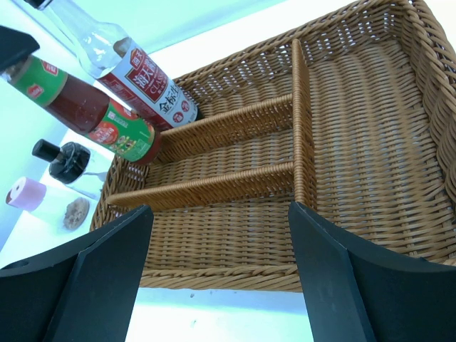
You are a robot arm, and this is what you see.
To reach the dark shaker located at (68,160), the hand has to go left.
Looking down the gripper's axis, the fingertips are behind the dark shaker located at (68,160) by 179 millimeters.
